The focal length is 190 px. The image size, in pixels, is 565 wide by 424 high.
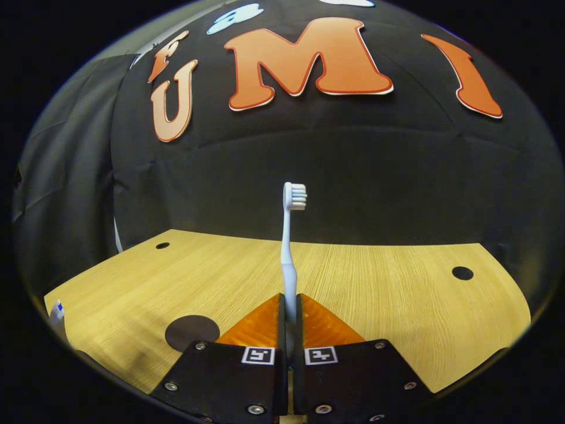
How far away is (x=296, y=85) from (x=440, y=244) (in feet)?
1.707

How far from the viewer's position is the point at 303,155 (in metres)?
0.372

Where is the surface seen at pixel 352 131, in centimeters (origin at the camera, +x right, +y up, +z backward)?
(13.2, 17.6, -31.2)

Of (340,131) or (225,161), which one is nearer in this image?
(340,131)

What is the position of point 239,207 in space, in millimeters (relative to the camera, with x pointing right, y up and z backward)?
(-116, 14, -497)

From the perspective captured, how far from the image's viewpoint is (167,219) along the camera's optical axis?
2.184ft

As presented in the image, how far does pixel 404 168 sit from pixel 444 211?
15.1 cm

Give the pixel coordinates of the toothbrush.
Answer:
[287,249]

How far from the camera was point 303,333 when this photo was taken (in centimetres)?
8.2

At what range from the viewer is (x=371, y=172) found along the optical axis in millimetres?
336

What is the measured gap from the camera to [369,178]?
13.49 inches

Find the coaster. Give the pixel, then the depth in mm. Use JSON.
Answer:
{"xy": [192, 331], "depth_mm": 204}

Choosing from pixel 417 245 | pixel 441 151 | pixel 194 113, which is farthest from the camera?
pixel 194 113

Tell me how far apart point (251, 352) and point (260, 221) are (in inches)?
17.20

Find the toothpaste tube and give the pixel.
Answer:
[56,312]

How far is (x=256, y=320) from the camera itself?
9.7 cm

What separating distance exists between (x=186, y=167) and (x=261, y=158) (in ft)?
0.864

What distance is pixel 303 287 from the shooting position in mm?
306

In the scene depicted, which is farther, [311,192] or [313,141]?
[311,192]

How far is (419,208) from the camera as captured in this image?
0.324 m
